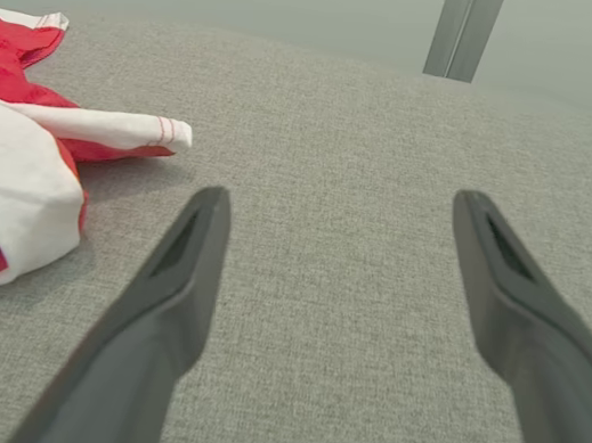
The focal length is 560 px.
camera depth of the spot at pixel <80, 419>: 2.6 inches
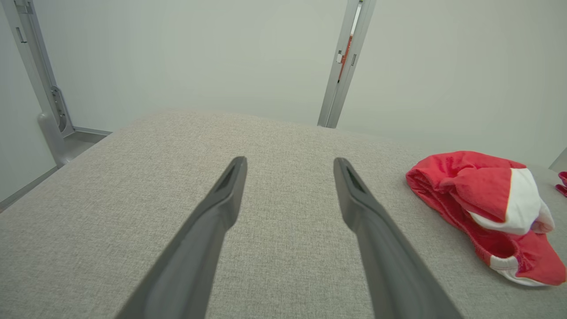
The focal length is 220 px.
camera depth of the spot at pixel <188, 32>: 26.3 inches
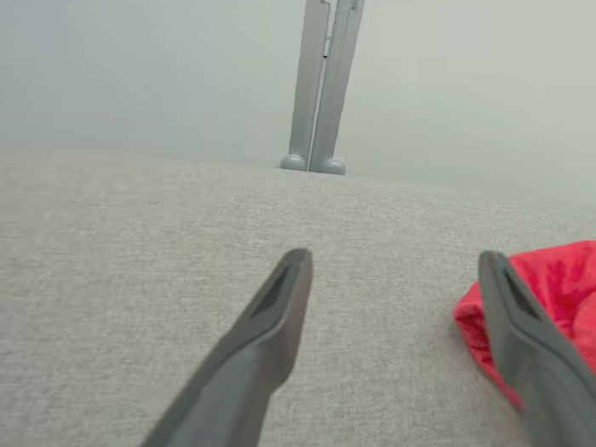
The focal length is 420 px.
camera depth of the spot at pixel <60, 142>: 26.4 inches
